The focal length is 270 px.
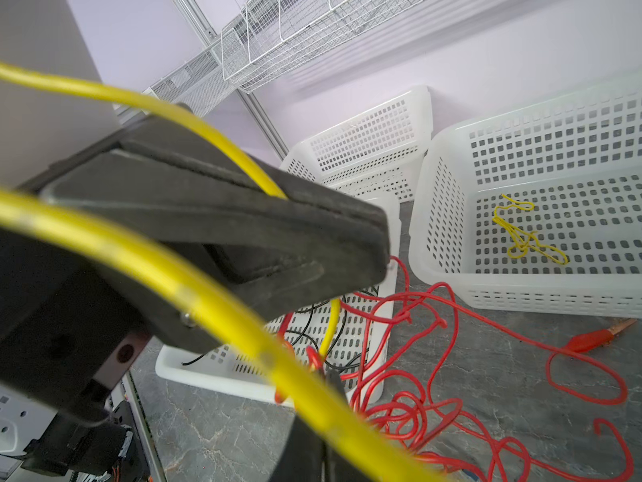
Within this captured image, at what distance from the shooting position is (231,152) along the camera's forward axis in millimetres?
63

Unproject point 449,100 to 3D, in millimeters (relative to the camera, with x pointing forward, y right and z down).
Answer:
(533, 257, -265)

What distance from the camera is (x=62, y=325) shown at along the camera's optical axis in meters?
0.073

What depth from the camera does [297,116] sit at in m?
0.815

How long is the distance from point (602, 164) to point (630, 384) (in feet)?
0.820

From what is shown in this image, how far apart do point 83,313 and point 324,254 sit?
0.071 metres

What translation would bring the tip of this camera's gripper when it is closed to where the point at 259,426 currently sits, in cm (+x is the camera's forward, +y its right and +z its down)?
(27.1, -8.1, 18.4)

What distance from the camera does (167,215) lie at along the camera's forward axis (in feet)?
0.205

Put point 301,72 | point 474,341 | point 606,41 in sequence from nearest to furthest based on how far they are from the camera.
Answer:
1. point 474,341
2. point 606,41
3. point 301,72

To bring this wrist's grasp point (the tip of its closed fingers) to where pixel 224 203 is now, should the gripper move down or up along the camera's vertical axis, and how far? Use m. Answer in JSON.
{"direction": "up", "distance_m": 0.056}

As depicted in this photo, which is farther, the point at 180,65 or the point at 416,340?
the point at 180,65

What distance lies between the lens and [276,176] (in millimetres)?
72

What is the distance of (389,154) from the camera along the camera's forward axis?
0.633 metres

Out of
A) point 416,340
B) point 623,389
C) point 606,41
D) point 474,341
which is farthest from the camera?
point 606,41

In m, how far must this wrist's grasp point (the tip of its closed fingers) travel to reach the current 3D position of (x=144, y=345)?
0.067

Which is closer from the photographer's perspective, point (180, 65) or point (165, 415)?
point (165, 415)

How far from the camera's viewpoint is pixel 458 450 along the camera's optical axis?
25.2 cm

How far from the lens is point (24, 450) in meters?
0.338

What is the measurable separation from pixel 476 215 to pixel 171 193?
1.393 feet

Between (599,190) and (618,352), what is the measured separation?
0.627ft

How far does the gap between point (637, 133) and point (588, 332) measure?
234 mm

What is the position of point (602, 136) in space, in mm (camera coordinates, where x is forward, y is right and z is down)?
(323, 342, -119)

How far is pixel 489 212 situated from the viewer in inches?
15.21

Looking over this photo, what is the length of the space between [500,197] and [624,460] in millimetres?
289

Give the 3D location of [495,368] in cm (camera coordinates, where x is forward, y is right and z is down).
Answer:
(27.5, 17.5, 12.0)

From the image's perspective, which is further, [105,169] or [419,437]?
[419,437]

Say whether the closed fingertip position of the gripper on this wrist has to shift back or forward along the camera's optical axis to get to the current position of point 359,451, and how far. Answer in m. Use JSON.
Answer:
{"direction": "back", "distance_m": 0.053}
